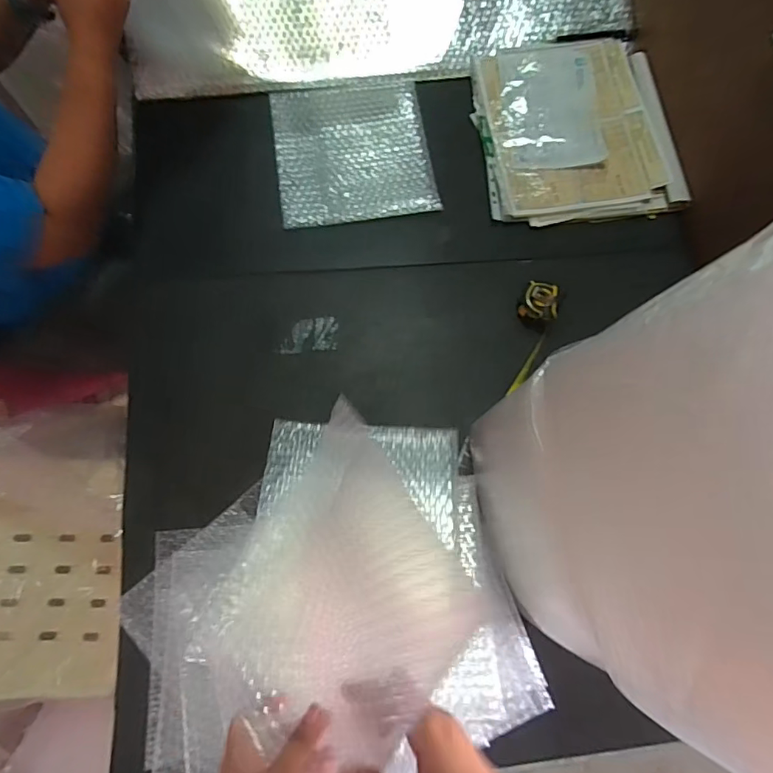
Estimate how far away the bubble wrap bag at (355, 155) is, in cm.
76.0
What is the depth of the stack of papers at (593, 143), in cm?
76.8
